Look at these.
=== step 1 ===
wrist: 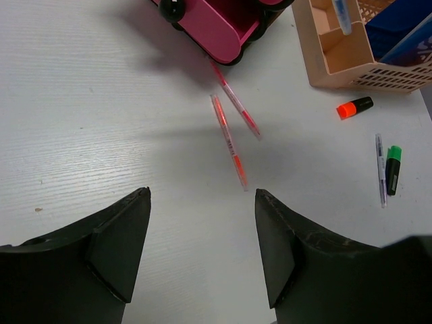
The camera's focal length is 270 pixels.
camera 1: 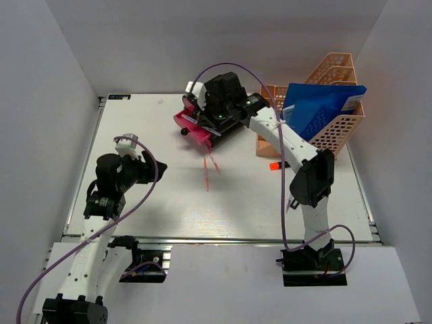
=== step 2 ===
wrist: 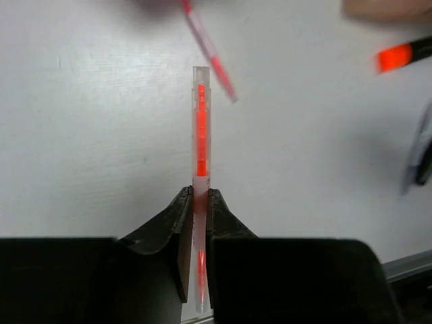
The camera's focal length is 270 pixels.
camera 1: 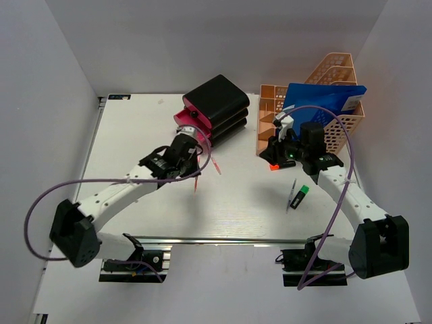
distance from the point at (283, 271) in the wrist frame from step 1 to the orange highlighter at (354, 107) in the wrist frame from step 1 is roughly 52 cm
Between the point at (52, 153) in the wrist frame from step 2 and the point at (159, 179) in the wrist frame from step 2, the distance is 11 cm.
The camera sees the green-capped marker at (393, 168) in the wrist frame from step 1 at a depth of 52 cm.
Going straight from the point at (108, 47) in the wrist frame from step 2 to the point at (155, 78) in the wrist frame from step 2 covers 5 cm.
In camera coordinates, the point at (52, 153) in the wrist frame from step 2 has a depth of 26 cm.
